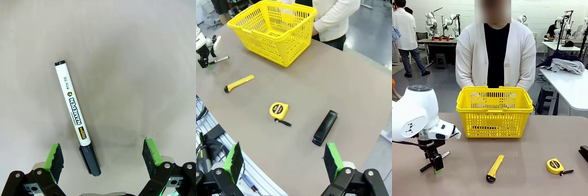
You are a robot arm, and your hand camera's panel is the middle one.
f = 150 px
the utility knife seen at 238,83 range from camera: 64.8 cm.
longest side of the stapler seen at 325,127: 11.9 cm.
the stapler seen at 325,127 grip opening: 3.5 cm.
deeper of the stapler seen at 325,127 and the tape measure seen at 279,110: The tape measure.
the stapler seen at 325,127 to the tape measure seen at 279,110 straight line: 17.1 cm.
